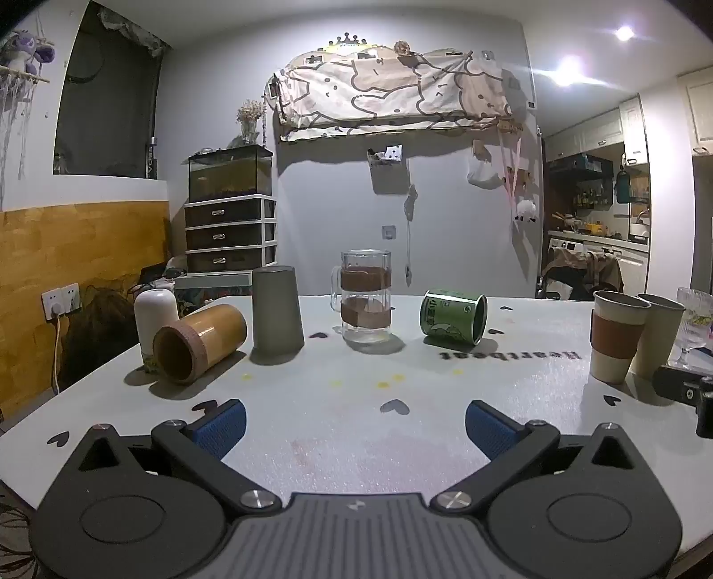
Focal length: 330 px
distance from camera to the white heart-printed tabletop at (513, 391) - 33.3 cm
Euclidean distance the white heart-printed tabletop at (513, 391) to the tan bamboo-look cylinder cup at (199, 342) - 35.5 cm
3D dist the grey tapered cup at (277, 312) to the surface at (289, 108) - 111.1 cm
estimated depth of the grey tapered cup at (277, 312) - 44.4 cm
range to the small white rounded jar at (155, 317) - 36.5 cm
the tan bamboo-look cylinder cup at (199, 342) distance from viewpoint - 34.8 cm
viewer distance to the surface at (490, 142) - 112.8 cm
